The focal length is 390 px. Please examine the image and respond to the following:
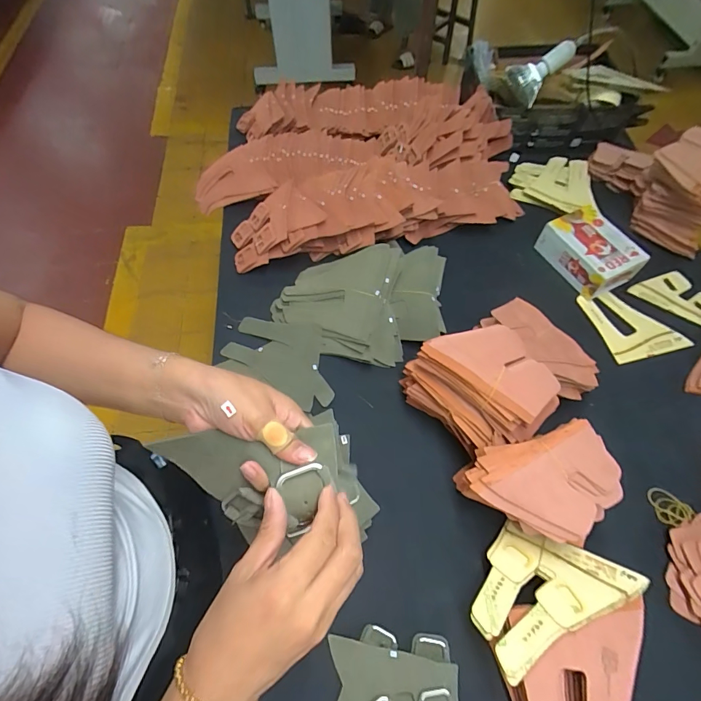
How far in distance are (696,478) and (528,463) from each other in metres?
0.327

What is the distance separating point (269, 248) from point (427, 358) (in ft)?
1.255

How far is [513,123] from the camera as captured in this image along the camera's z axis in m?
0.867

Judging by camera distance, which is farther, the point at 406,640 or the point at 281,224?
the point at 281,224

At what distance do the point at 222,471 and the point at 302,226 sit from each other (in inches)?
20.30

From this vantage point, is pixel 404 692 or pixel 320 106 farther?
pixel 320 106

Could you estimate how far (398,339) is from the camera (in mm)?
691

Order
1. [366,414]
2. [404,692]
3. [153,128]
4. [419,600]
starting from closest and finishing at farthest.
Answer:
[404,692] → [419,600] → [366,414] → [153,128]

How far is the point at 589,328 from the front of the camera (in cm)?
73.3

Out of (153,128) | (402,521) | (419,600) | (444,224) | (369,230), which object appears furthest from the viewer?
(153,128)

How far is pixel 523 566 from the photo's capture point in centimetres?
50.9

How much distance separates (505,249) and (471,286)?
10.9cm

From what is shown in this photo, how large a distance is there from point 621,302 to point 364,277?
503mm

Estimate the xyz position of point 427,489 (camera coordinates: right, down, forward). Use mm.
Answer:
(118, 214, 606)

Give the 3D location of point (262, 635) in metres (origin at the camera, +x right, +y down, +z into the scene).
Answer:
(-0.051, 0.165, 0.228)

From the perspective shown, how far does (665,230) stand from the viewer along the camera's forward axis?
0.793 m

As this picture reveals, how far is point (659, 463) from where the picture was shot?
61.3cm

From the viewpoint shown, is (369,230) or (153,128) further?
(153,128)

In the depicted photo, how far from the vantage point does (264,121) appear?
0.938 m

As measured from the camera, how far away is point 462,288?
79.1cm

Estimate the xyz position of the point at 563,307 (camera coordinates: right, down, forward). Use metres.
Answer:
(0.409, -0.082, 0.757)

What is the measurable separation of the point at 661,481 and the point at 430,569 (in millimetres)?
379

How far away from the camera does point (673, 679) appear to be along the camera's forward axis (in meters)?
0.489
